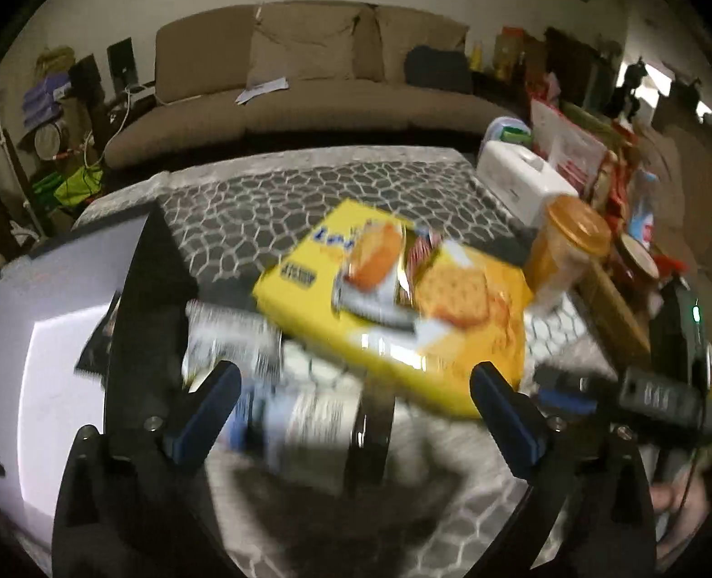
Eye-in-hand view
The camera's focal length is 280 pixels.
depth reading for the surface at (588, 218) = 19.2 cm
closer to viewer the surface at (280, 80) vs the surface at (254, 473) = the surface at (254, 473)
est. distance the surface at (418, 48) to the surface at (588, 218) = 143.7 cm
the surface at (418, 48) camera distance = 101.8 cm
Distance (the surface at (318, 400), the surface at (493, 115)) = 135.2 cm
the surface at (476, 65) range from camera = 131.1 cm
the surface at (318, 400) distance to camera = 15.1 cm
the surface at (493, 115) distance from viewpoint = 98.3 cm
